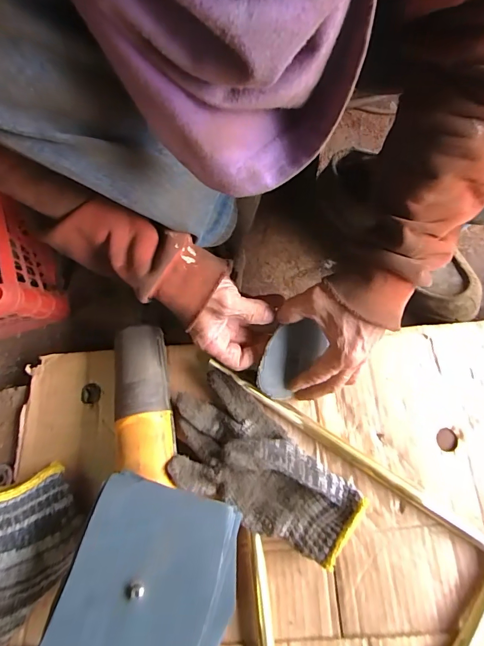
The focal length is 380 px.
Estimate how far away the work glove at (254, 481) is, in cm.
40.1
